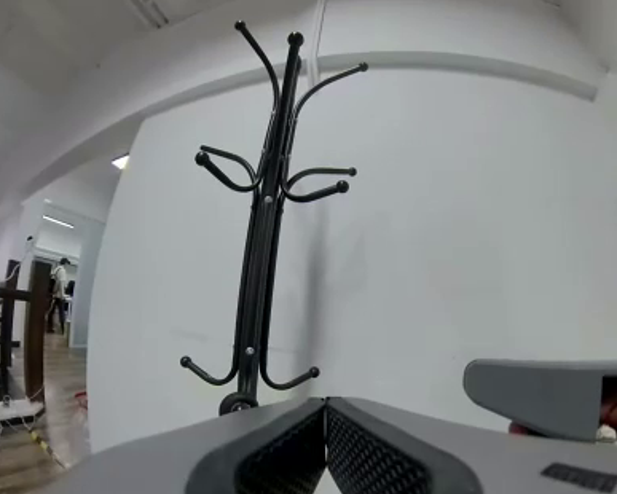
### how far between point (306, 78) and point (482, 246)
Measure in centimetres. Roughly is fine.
94 centimetres

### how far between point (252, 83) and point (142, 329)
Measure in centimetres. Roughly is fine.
118 centimetres

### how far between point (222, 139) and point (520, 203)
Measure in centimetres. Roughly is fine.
112 centimetres

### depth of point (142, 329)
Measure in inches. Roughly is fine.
31 inches

